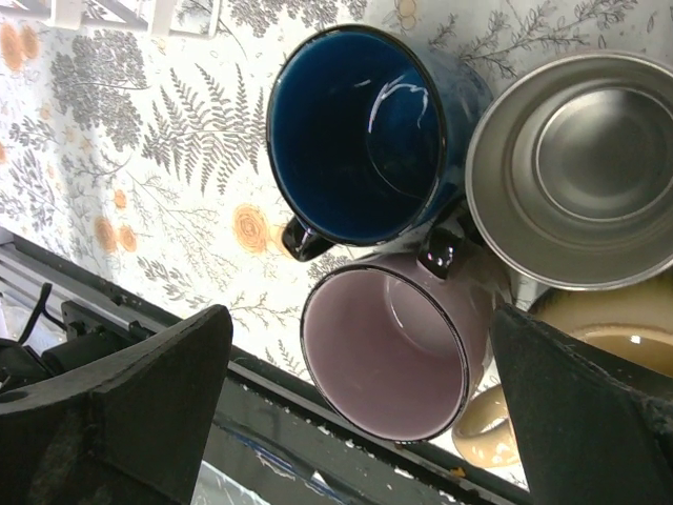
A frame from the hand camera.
Between pixel 480,472 and pixel 615,219, the one closer to the camera is pixel 615,219.
From the camera's viewpoint, the farther of pixel 199,379 and pixel 510,472 is pixel 510,472.
Relative to the camera, pixel 537,229 sits at a depth of 19.1 cm.
The picture puts pixel 314,81 at a depth of 21.3 cm.
The depth of pixel 315,116 is 22.9 cm.
